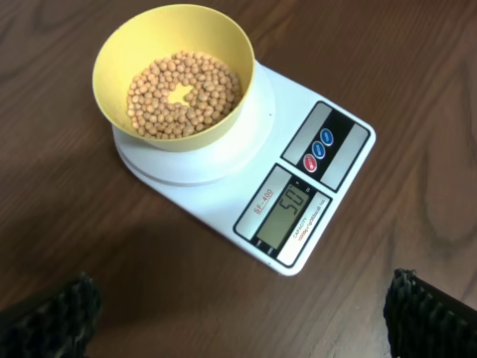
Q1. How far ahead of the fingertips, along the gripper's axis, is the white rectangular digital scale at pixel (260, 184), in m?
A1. About 0.164 m.

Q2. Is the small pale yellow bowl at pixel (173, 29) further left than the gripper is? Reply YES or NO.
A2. YES.

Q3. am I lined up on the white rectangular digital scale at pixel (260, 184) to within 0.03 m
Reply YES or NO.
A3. NO.

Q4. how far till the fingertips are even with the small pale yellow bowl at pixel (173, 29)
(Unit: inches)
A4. About 8.7 in.

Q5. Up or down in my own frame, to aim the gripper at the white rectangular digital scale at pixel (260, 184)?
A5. Down.

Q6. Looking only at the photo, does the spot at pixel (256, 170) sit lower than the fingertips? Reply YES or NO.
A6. NO.

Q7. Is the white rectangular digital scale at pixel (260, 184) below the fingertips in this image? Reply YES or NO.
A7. NO.

